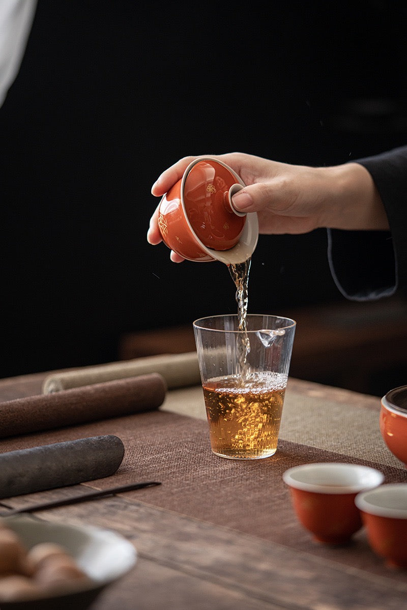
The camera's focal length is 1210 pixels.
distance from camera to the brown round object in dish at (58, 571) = 658 mm
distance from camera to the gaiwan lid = 963 mm
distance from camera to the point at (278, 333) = 921 mm
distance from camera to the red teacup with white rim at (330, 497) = 746 mm
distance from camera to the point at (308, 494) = 749 mm
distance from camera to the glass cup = 922 mm
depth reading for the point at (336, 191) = 1161 mm
